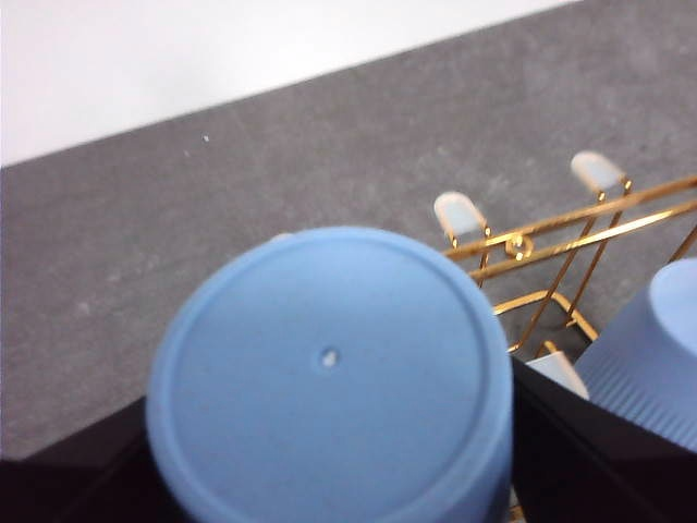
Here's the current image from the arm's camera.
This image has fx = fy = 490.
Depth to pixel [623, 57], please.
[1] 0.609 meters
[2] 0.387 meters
[1]

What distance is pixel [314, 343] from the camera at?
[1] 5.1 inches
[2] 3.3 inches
[2]

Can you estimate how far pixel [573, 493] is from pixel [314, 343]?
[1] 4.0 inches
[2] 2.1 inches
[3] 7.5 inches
[2]

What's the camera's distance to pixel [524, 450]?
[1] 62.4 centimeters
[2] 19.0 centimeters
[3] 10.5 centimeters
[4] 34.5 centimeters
[3]

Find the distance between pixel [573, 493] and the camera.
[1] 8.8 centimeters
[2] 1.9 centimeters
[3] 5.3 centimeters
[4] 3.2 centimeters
[1]

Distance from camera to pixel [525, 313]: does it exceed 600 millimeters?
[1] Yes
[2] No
[2]

